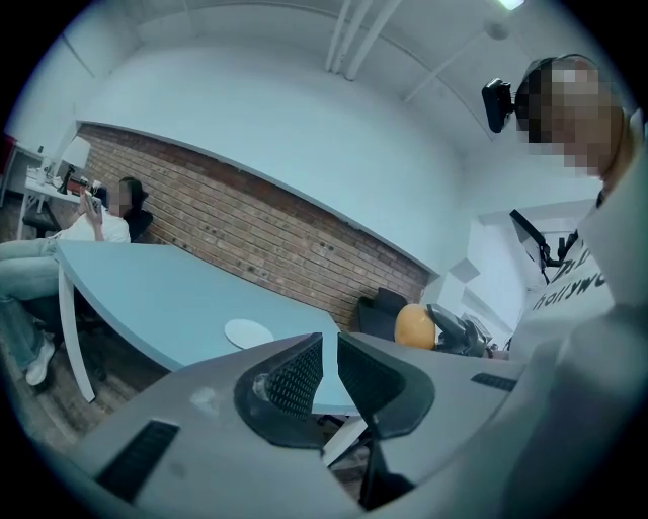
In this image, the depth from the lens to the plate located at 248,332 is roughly 0.418 m.
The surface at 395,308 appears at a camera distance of 1.099 m.
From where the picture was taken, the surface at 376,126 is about 1.042 m away.
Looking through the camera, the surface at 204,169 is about 0.843 m away.
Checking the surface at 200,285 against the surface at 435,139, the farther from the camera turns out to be the surface at 435,139.
